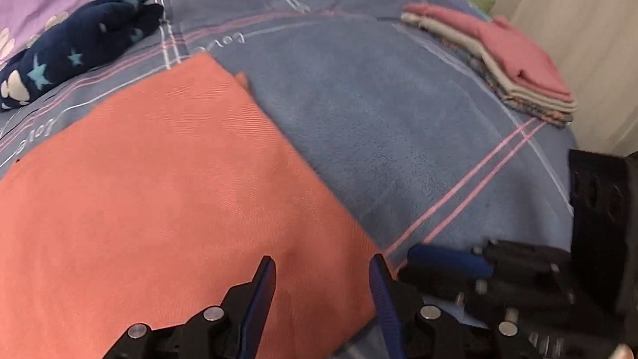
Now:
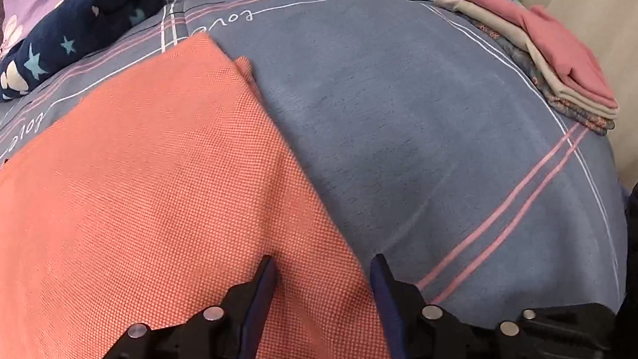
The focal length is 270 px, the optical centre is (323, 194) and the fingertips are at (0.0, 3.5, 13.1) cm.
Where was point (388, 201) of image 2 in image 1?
[363, 181]
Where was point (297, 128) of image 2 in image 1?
[292, 130]
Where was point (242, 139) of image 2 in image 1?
[246, 140]
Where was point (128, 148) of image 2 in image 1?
[142, 150]
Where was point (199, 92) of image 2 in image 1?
[206, 102]
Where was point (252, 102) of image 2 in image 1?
[253, 111]
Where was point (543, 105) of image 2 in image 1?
[497, 103]
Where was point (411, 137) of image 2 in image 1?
[381, 132]
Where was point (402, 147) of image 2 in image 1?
[374, 140]
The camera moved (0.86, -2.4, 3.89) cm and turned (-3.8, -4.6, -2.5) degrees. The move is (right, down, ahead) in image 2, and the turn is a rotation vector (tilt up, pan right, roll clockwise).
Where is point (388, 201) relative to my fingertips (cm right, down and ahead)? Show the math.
Match in image 1: (363, 181)
Lens distortion: small
Without the rotation = (363, 181) rotated by (3.8, 4.6, 2.5) degrees = (387, 165)
Parallax in y = 165 - 201 = -36 px
Pixels from centre = 165 - 194 = -29 px
Depth = (focal length * move down - pixels from centre * move ahead) / parallax = (270 * (-2.4) - (-29) * 3.89) / (-36) = (-648 - (-112.81)) / (-36) = -535.19 / (-36) = 14.9 cm
Right of the camera = (x - centre x) * depth / focal length = (388 - 323) * 14.9 / 270 = 3.6 cm
Down from the camera = (y - centre y) * depth / focal length = (201 - 194) * 14.9 / 270 = 0.4 cm
Offset = (right, down, depth) - fingertips = (3.6, 0.4, 14.9) - (0.0, 3.5, 13.1) = (3.6, -3.1, 1.8) cm
Would closing now pinch that exact spot? no
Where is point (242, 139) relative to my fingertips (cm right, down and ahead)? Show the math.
Match in image 1: (246, 140)
Lens distortion: small
Without the rotation = (246, 140) rotated by (3.8, 4.6, 2.5) degrees = (271, 119)
Parallax in x = 271 - 242 = 29 px
Pixels from centre = 271 - 323 = -52 px
Depth = (focal length * move right - pixels from centre * move ahead) / parallax = (270 * 0.86 - (-52) * 3.89) / 29 = (232.2 - (-202.28)) / 29 = 434.48 / 29 = 15.0 cm
Right of the camera: about -4.8 cm
Down from the camera: about -3.2 cm
Offset = (right, down, depth) - fingertips = (-4.8, -3.2, 15.0) - (0.0, 3.5, 13.1) = (-4.8, -6.7, 1.9) cm
Would closing now pinch that exact spot? no
